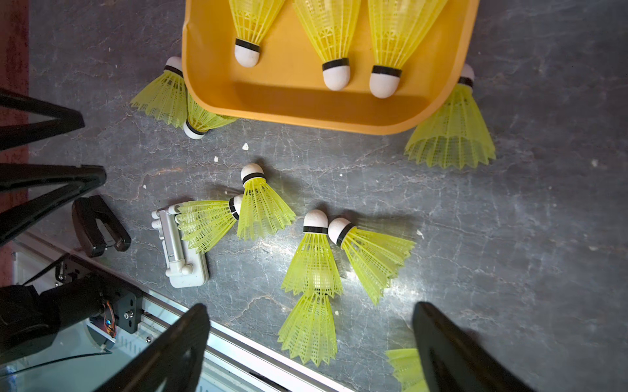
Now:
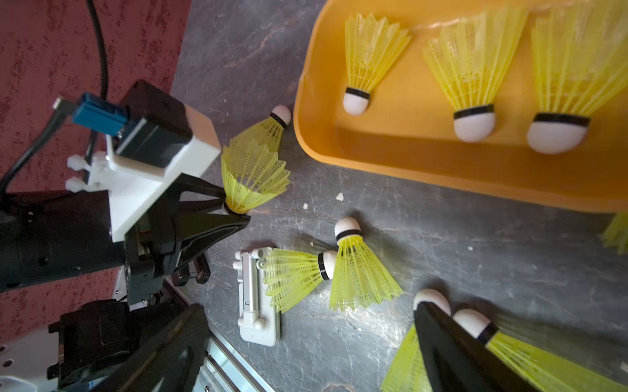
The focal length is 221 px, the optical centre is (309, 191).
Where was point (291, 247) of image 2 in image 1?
[208, 198]
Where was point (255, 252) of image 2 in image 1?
[172, 208]
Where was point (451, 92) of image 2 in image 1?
[317, 46]
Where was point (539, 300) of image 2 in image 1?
[379, 202]
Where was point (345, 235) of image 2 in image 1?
[249, 178]
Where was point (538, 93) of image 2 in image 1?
[374, 49]
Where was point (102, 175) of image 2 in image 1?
out of view
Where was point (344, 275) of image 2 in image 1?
[250, 211]
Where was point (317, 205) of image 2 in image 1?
[226, 157]
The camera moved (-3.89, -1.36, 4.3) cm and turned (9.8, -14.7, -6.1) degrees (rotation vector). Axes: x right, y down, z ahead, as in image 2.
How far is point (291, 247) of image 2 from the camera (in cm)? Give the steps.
Match in image 1: (208, 198)
Lens distortion: small
With the camera's turn undone = (208, 198) rotated by (-9.8, 14.7, 6.1) degrees = (267, 227)
Parallax in x = 267 - 291 = -24 px
Pixels from centre = 267 - 309 = -42 px
Depth = (focal length * move right - pixels from centre * move ahead) / parallax = (221 * (-3.89) - (-42) * 4.3) / (-24) = (-859.69 - (-180.6)) / (-24) = -679.09 / (-24) = 28.3 cm
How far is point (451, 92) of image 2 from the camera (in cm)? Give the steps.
Match in image 1: (317, 46)
Lens distortion: small, but non-square pixels can throw off triangulation
Depth by eye: about 17.8 cm
